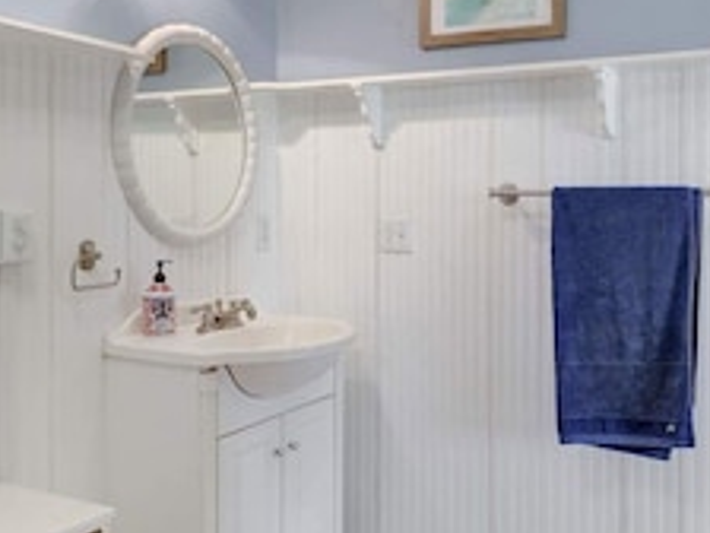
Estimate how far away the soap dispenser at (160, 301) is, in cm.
215.2
